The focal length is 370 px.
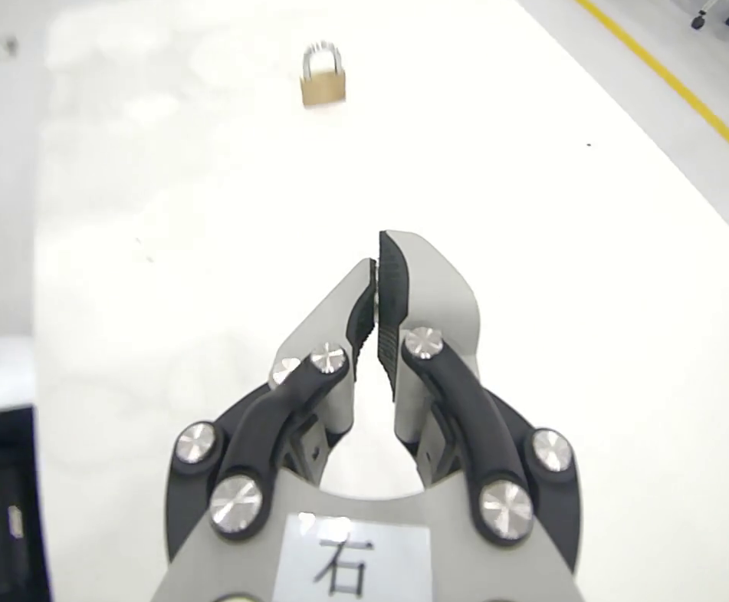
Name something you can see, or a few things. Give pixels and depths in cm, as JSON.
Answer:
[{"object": "padlock", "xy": [322, 78], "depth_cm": 32.7}]

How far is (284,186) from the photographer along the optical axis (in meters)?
0.31

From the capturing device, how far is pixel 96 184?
0.31m

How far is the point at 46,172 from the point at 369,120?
320mm

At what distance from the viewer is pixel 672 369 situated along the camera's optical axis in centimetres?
26.6

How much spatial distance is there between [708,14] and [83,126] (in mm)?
3125

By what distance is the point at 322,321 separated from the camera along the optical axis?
100 millimetres

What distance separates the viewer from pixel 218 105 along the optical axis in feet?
1.15

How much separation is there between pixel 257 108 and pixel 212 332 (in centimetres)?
23.5

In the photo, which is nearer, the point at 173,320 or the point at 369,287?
the point at 369,287

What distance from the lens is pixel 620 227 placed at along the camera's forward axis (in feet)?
1.02

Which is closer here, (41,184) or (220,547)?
(220,547)

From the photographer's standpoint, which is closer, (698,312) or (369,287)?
(369,287)

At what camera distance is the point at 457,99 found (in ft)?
1.19

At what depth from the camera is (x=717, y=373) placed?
10.45 inches

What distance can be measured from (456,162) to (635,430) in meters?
0.24

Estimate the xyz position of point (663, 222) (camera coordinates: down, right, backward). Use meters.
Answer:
(-0.067, 0.262, -0.313)

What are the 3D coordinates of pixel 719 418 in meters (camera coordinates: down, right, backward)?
(0.082, 0.244, -0.254)
